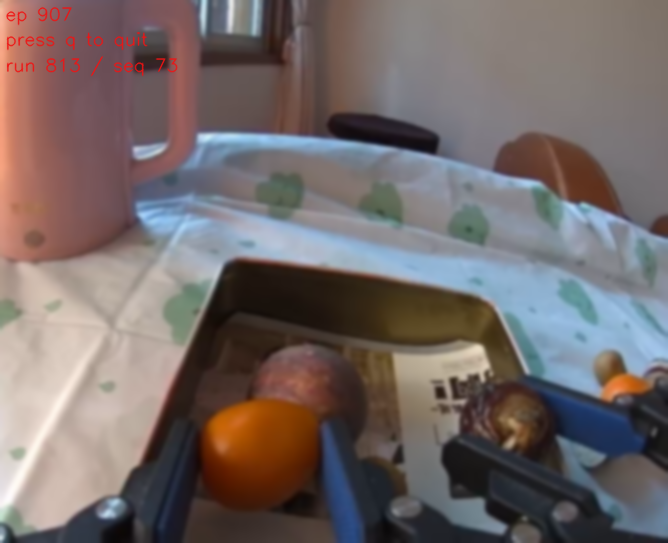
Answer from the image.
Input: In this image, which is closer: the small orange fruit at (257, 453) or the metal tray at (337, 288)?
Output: small orange fruit
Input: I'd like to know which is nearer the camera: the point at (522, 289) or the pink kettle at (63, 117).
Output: pink kettle at (63, 117)
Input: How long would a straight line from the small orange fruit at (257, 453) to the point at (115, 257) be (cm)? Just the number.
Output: 23.2
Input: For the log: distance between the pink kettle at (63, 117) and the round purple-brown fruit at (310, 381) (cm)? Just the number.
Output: 24.9
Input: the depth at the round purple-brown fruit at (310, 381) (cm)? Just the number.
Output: 14.2
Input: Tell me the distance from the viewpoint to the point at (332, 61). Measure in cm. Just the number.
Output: 236.9
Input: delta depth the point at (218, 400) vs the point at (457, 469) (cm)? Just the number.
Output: 6.3
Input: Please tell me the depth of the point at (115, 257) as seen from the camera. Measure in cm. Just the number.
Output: 27.3
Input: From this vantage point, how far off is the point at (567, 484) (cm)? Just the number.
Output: 8.7
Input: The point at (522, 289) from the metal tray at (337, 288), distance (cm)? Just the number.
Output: 21.1
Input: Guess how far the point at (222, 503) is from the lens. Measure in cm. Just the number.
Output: 10.1
